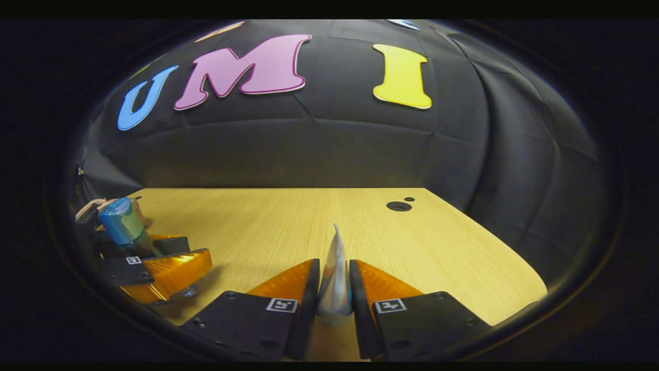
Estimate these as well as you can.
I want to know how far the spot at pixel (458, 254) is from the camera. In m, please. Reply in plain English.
I'd say 0.188 m.
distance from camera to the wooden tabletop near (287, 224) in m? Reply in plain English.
It's about 0.290 m away.
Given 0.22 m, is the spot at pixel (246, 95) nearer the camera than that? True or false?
false
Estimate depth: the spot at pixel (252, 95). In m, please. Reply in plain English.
I'd estimate 0.333 m.
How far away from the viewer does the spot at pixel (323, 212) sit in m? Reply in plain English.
Its depth is about 0.346 m.
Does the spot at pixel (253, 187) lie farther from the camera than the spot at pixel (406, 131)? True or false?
true
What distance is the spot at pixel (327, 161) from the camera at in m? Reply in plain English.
It's 0.453 m away.
